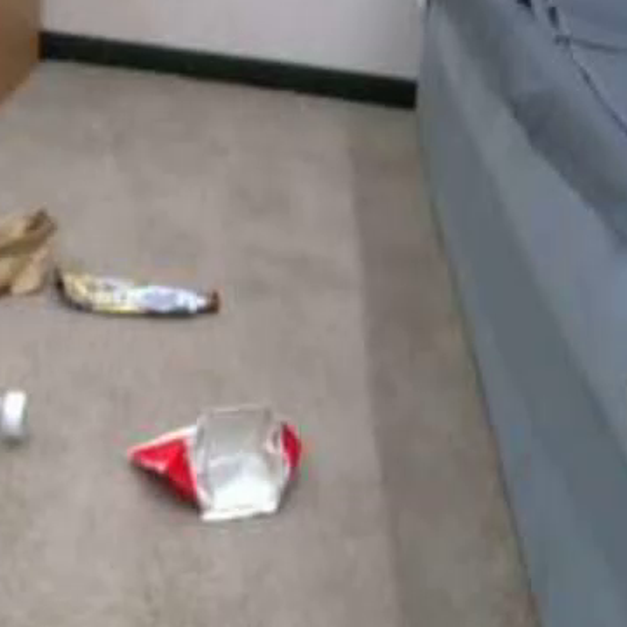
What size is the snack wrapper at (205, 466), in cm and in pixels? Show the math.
Actual span: about 14.2 cm
Edge pixels: (152, 473), (301, 455)
Span in pixels = sqrt((301 - 152)^2 + (473 - 455)^2) = 150 px
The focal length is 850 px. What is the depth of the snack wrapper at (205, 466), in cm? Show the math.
Depth = focal length * actual span / span in pixels = 850 * 14.2 / 150 = 80.5 cm
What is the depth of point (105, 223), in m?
1.231
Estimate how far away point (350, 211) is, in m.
1.356
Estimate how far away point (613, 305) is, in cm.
54.9
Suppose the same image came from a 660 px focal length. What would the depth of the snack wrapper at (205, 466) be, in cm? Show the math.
Depth = focal length * actual span / span in pixels = 660 * 14.2 / 150 = 62.5 cm
